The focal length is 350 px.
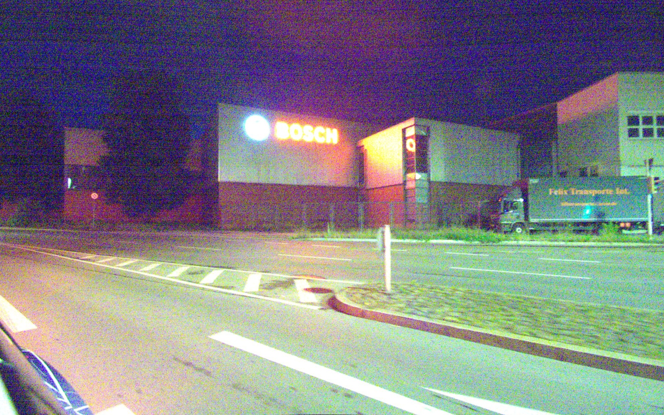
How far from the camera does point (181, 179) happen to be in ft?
124

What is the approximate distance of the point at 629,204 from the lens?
72.0 feet

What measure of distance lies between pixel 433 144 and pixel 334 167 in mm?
11154

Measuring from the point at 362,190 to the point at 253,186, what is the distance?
11846mm

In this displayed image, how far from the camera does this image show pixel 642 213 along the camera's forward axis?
71.6 feet

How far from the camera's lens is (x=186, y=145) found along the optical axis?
39.5 m

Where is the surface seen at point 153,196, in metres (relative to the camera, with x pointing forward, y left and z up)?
(36.53, 18.37, 1.05)

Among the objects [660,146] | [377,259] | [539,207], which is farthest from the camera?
[660,146]

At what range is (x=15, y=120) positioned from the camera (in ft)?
148

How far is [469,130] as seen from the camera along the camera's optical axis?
32.7m

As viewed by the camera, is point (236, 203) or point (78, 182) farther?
point (78, 182)

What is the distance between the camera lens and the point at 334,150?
37757 mm

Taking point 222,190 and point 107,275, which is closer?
point 107,275

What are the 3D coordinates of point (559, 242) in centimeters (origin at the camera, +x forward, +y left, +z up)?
(1696, -1140, -173)

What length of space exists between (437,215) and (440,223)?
0.72 metres

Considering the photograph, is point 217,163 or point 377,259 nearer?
point 377,259

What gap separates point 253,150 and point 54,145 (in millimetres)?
36471

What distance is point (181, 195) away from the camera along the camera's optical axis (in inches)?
1466

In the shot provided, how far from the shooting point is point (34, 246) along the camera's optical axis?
1632cm

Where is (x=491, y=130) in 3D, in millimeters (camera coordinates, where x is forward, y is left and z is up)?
(40128, -19201, 8619)

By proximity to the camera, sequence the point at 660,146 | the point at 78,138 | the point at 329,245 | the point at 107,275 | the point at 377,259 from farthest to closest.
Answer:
1. the point at 78,138
2. the point at 660,146
3. the point at 329,245
4. the point at 377,259
5. the point at 107,275

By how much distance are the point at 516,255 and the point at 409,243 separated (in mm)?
5768

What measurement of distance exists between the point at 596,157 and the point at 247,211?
2992 centimetres
